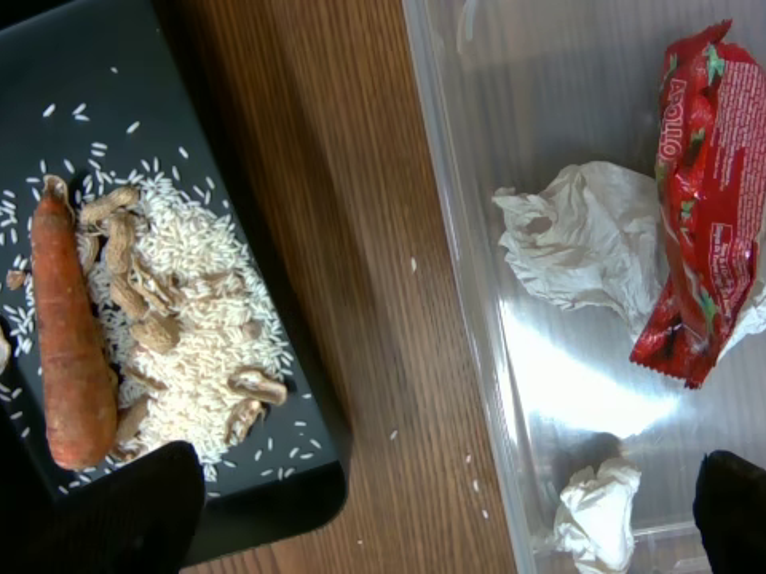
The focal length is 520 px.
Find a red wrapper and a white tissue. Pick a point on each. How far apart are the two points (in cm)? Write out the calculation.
Red wrapper: at (728, 112), depth ≈ 19.3 cm
White tissue: at (594, 534), depth ≈ 23.9 cm
Difference across the image ≈ 18.4 cm
Depth difference = 23.9 − 19.3 = 4.6 cm
Straight-line distance = √(difference across the image² + depth difference²) = √(18.4² + 4.6²) = 19.0 cm
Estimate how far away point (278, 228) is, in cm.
25.0
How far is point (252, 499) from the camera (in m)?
0.27
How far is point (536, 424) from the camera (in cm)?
26.3
